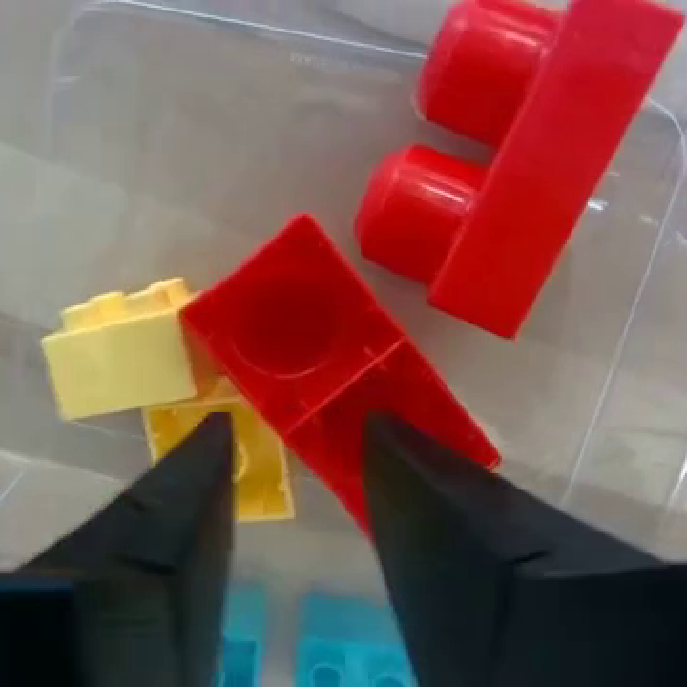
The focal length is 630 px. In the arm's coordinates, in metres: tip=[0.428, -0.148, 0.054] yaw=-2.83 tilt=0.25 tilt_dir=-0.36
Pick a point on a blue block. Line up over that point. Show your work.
Blue block: at (350, 647)
Where the gripper would land: (317, 429)
Offset right in the picture ≈ 0.007 m
Offset up in the picture ≈ -0.072 m
Picture right, in the arm's axes = (cos(yaw), sin(yaw)) = (cos(-2.83), sin(-2.83)) = (-0.952, -0.307)
Picture up, in the arm's axes = (-sin(yaw), cos(yaw)) = (0.307, -0.952)
Move = offset right * picture right + offset up * picture up = 0.007 * (-0.952, -0.307) + (-0.072) * (0.307, -0.952) = (-0.029, 0.066) m
Goal = tip + move = (0.428, -0.148) + (-0.029, 0.066) = (0.399, -0.082) m
Distance to move = sqrt((-0.029)^2 + 0.066^2) = 0.072 m
Lined up before moving (within 0.02 m)? 0.072 >= 0.02, so no
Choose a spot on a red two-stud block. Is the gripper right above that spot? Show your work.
Red two-stud block: at (298, 333)
Where the gripper would land: (317, 429)
Offset right in the picture ≈ -0.005 m
Offset up in the picture ≈ 0.017 m
Picture right, in the arm's axes = (cos(yaw), sin(yaw)) = (cos(-2.83), sin(-2.83)) = (-0.952, -0.307)
Picture up, in the arm's axes = (-sin(yaw), cos(yaw)) = (0.307, -0.952)
Move = offset right * picture right + offset up * picture up = -0.005 * (-0.952, -0.307) + 0.017 * (0.307, -0.952) = (0.010, -0.015) m
Goal = tip + move = (0.428, -0.148) + (0.010, -0.015) = (0.438, -0.163) m
Distance to move = sqrt(0.010^2 + (-0.015)^2) = 0.018 m
Lined up (within 0.02 m)? 0.018 < 0.02, so yes
